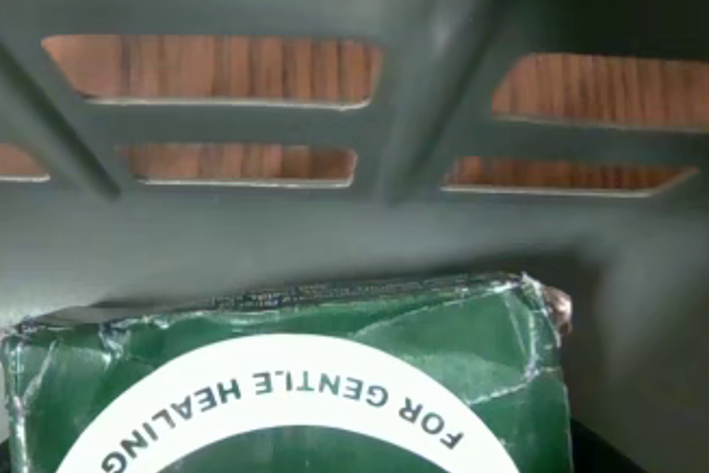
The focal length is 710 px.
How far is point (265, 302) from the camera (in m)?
0.074
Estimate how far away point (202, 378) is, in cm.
7.0
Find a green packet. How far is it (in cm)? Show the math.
Location: (291, 445)
Edge pixels: (14, 468), (568, 438)
Apparent size = sqrt((568 - 14)**2 + (468 - 438)**2) = 555 px
True size ~ 5.7 cm
Distance = focal length * true size / apparent size = 710 * 5.7 / 555 = 7.3 cm
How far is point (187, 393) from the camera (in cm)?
7.0
